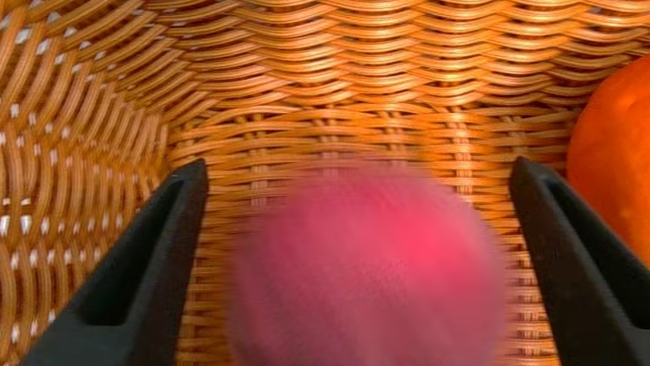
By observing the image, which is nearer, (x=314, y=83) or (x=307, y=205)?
(x=307, y=205)

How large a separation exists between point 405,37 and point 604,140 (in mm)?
61

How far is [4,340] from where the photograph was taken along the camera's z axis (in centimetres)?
10.9

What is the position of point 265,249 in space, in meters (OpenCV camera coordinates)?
(-0.014, 0.015, 0.114)

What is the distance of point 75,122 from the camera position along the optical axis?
133 mm

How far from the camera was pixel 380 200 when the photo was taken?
0.116 meters

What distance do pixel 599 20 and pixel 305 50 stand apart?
0.084m

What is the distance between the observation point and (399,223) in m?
0.113

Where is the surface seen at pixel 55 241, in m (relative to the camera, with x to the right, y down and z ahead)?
(-0.070, 0.015, 0.126)

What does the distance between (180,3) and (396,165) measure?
3.33 inches

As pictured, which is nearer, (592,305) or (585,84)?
(592,305)

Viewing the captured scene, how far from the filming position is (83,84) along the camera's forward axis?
0.134 metres

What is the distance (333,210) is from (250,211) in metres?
0.057

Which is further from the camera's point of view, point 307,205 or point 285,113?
point 285,113

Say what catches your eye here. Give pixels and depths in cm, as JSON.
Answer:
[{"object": "peach", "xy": [365, 294], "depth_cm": 10.6}]

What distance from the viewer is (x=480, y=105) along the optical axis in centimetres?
17.6

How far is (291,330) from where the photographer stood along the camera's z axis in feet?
0.348

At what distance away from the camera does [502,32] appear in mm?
146
